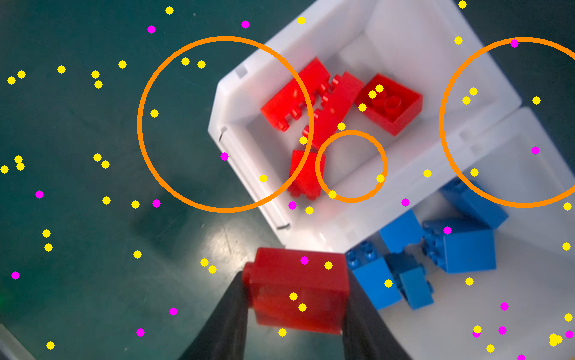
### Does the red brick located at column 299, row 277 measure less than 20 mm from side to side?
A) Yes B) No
B

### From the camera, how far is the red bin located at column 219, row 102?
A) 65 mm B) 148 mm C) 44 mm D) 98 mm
B

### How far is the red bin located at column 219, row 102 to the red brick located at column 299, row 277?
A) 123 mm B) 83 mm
A

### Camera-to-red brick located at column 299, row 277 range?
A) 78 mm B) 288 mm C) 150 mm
A

